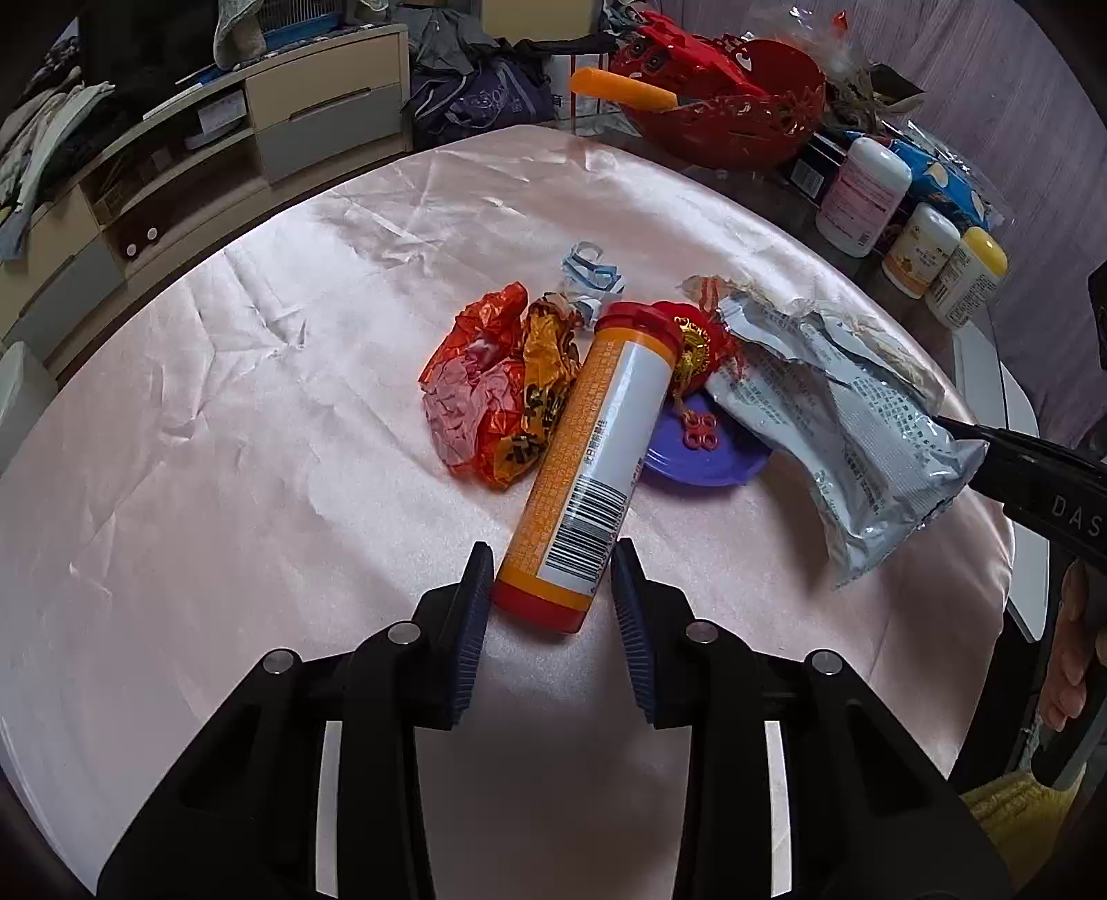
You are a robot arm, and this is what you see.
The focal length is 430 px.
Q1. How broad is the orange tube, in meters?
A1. 0.026

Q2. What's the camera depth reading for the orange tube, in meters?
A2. 0.113

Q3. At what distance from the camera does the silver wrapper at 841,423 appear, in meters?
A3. 0.115

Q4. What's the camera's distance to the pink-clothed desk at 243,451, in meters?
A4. 0.140

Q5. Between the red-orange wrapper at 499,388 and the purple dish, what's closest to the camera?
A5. red-orange wrapper

